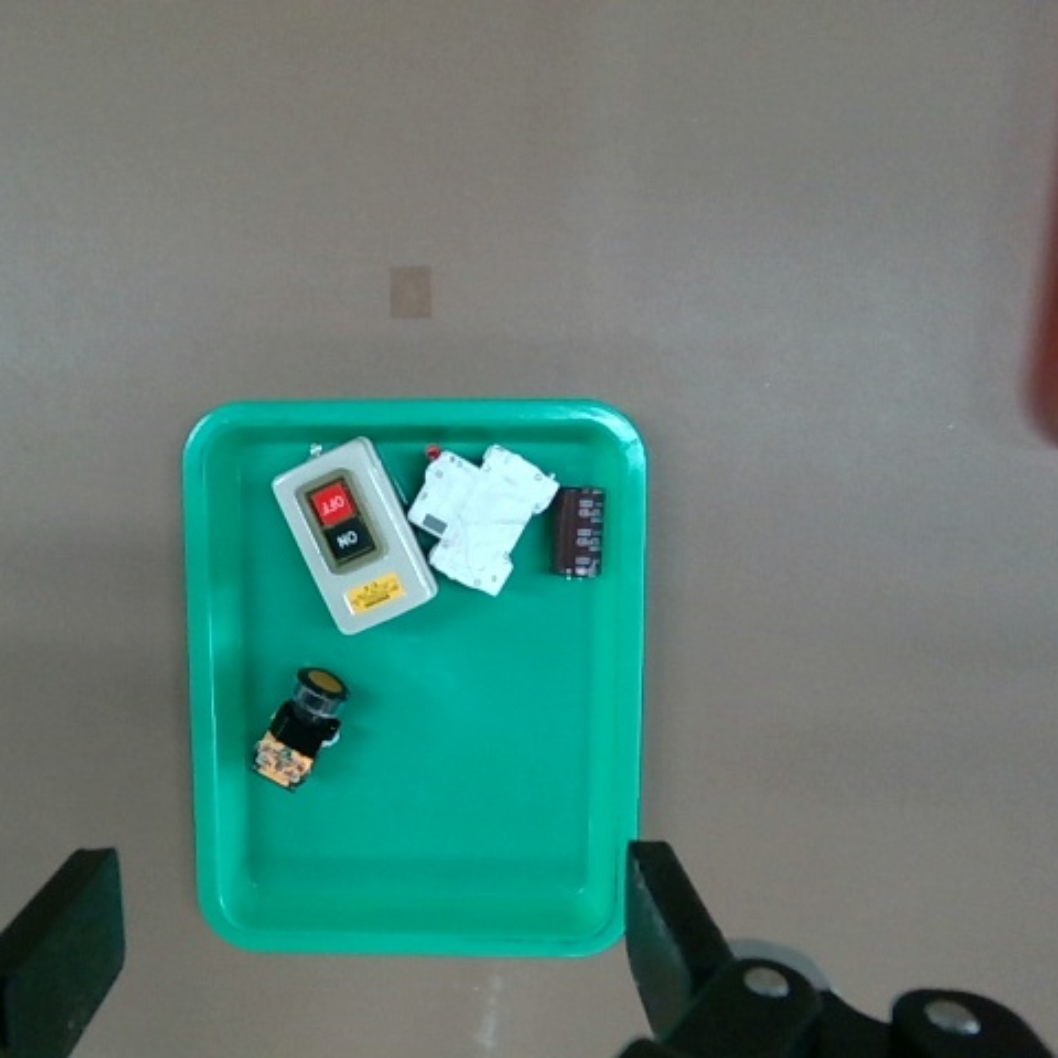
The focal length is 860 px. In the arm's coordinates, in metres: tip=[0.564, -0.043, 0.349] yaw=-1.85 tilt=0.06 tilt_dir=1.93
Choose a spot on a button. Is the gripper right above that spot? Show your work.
Button: pixel (349, 538)
Where the gripper would land: (442, 578)
Error right in the image ≈ -0.050 m
Error up in the image ≈ 0.025 m
Image right, in the arm's axes = (cos(yaw), sin(yaw)) = (cos(-1.85), sin(-1.85)) = (-0.276, -0.961)
Image up, in the arm's axes = (-sin(yaw), cos(yaw)) = (0.961, -0.276)
Move = error right × image right + error up × image up = -0.050 × (-0.276, -0.961) + 0.025 × (0.961, -0.276) = (0.038, 0.041) m
Target = tip + move = (0.564, -0.043) + (0.038, 0.041) = (0.602, -0.002) m
Distance to move = √(0.038² + 0.041²) = 0.056 m
Lined up (within 0.02 m)? 0.056 ≥ 0.02, so no
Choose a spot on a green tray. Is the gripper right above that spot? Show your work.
Green tray: pixel (466, 816)
Where the gripper would land: (442, 578)
Error right in the image ≈ 0.009 m
Error up in the image ≈ -0.156 m
Image right, in the arm's axes = (cos(yaw), sin(yaw)) = (cos(-1.85), sin(-1.85)) = (-0.276, -0.961)
Image up, in the arm's axes = (-sin(yaw), cos(yaw)) = (0.961, -0.276)
Move = error right × image right + error up × image up = 0.009 × (-0.276, -0.961) + (-0.156) × (0.961, -0.276) = (-0.152, 0.034) m
Target = tip + move = (0.564, -0.043) + (-0.152, 0.034) = (0.412, -0.009) m
Distance to move = √((-0.152)² + 0.034²) = 0.156 m
Lined up (within 0.02 m)? 0.156 ≥ 0.02, so no
